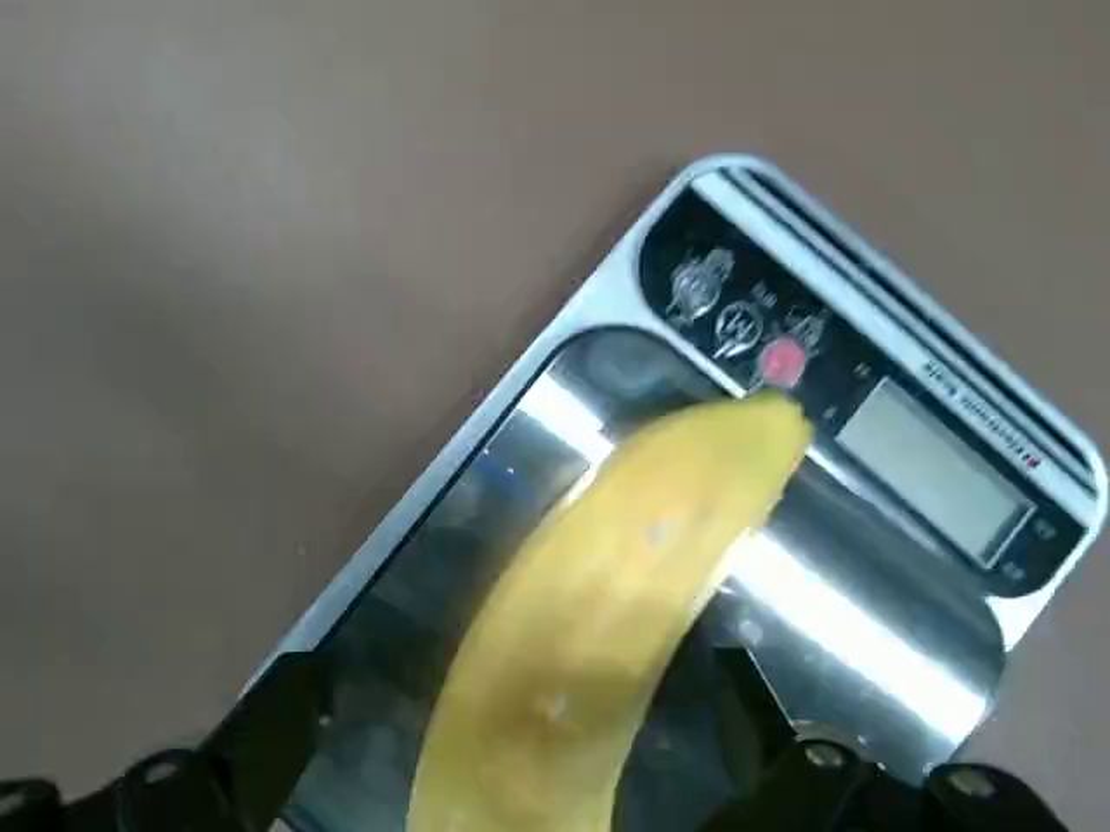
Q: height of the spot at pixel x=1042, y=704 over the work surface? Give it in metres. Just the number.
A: 0.000
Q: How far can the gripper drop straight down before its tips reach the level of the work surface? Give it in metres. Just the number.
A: 0.038
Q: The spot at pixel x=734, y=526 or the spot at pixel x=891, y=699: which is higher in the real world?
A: spot at pixel x=734, y=526
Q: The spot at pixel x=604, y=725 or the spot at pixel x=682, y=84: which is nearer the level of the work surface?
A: spot at pixel x=682, y=84
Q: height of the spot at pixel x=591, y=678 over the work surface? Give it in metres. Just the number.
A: 0.055
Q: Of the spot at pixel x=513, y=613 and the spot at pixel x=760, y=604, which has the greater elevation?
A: spot at pixel x=513, y=613
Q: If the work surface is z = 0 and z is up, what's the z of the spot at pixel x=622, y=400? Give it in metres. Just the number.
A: 0.026
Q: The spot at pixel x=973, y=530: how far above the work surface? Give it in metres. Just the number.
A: 0.025
